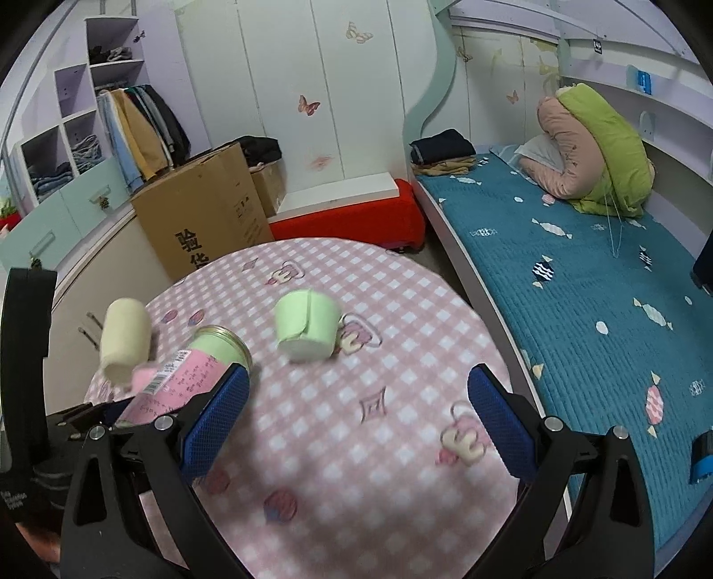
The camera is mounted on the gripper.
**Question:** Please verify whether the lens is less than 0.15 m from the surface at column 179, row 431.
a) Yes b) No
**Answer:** a

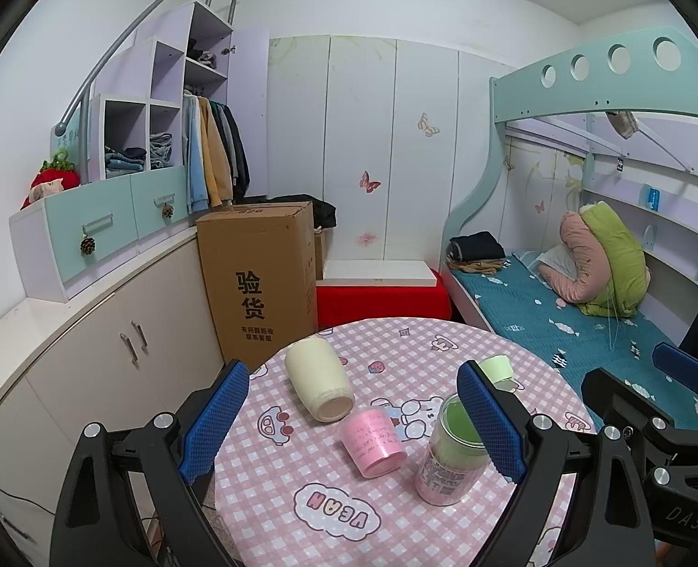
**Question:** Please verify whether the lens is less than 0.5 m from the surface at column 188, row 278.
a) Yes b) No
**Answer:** b

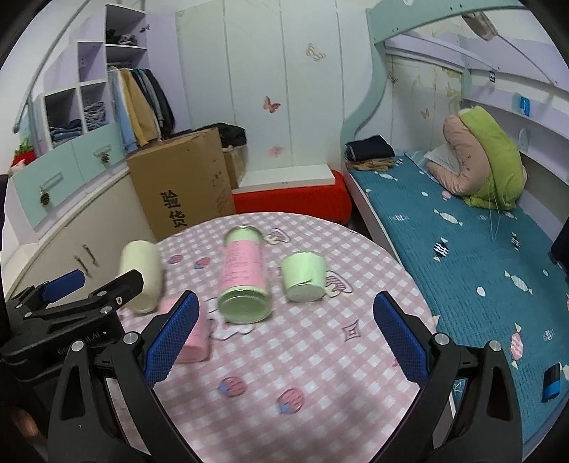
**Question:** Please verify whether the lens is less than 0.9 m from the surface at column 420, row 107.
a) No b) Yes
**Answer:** a

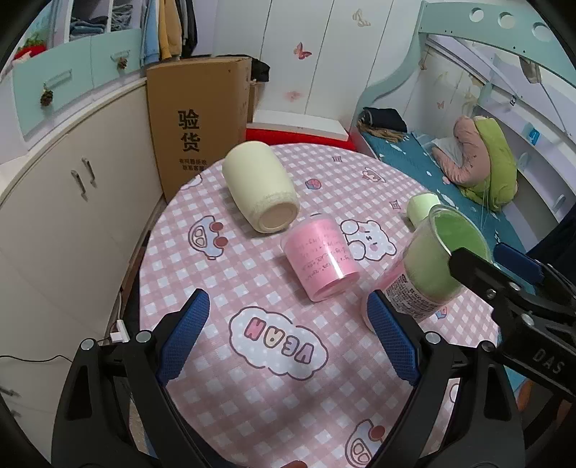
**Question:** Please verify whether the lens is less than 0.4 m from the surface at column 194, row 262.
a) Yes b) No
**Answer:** a

